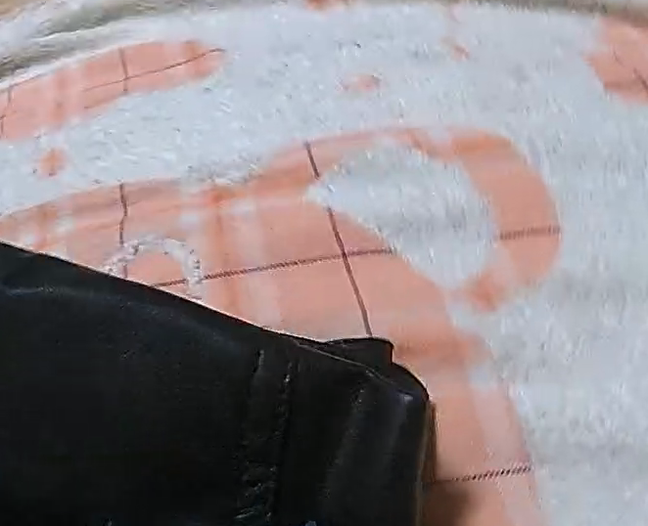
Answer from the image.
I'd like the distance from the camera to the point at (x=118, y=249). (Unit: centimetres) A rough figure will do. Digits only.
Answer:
21
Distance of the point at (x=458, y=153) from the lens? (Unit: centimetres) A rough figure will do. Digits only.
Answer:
21
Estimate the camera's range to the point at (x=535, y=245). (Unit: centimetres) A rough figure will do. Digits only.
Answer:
18
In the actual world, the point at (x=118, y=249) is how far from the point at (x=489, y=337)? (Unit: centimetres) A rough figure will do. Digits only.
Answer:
13
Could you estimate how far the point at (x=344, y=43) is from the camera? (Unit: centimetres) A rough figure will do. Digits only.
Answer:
28
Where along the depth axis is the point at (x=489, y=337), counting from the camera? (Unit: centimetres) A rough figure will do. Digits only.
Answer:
16
